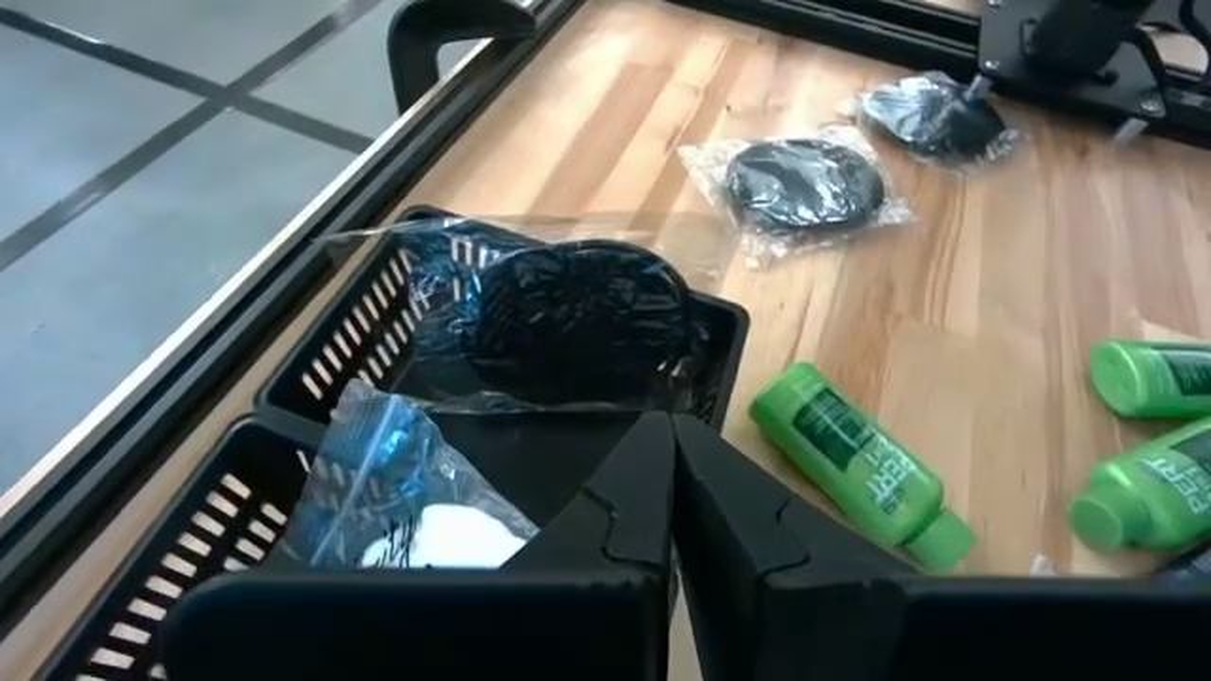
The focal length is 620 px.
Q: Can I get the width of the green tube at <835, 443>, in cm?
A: 4 centimetres
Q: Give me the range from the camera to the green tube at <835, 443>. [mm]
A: 257 millimetres
